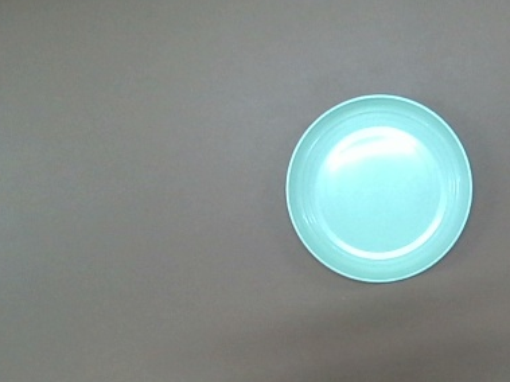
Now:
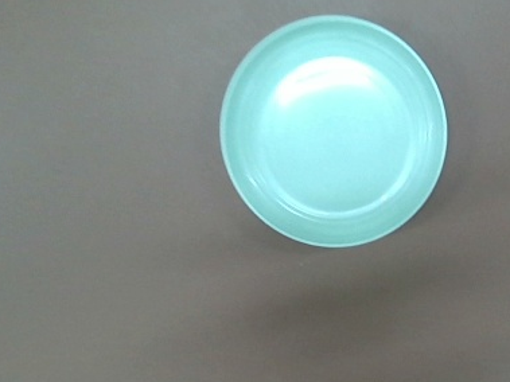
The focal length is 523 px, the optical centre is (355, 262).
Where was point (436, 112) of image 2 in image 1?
[463, 172]
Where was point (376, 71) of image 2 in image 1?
[414, 139]
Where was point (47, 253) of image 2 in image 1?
[131, 278]
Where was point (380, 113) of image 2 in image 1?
[416, 172]
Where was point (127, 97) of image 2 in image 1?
[212, 153]
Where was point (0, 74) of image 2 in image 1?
[115, 132]
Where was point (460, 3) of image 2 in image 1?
[484, 88]
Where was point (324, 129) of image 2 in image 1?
[370, 184]
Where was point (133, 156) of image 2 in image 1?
[212, 200]
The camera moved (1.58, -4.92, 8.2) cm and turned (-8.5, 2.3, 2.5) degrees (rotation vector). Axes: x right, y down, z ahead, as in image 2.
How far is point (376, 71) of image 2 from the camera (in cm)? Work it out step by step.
In image 1: (414, 139)
Lens distortion: small
With the camera's turn undone = (414, 139) rotated by (8.5, -2.3, -2.5) degrees = (388, 52)
Shift in y = 52 - 71 = -19 px
Pixels from centre = 52 - 262 = -210 px
Depth = (focal length × move down - pixels from centre × move ahead) / shift = (523 × (-4.92) - (-210) × 8.2) / (-19) = (-2573.16 - (-1722)) / (-19) = -851.16 / (-19) = 44.8 cm
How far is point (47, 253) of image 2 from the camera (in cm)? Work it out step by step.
In image 1: (131, 278)
Lens distortion: small
With the camera's turn undone = (131, 278) rotated by (8.5, -2.3, -2.5) degrees = (104, 210)
Shift in x = 104 - 47 = 57 px
Pixels from centre = 104 - 355 = -251 px
Depth = (focal length × move right - pixels from centre × move ahead) / shift = (523 × 1.58 - (-251) × 8.2) / 57 = (826.34 - (-2058.2)) / 57 = 2884.54 / 57 = 50.6 cm
